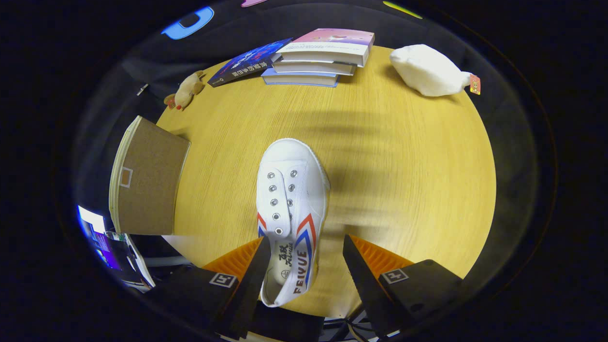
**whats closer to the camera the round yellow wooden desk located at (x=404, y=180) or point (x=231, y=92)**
The round yellow wooden desk located at (x=404, y=180)

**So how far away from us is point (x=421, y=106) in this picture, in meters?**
0.219 m

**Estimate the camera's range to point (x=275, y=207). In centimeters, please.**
17.8 cm

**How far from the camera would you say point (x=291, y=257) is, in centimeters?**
15.1 cm

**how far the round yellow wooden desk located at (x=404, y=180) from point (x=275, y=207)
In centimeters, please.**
18.2 cm

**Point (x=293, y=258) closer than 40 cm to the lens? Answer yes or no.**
Yes

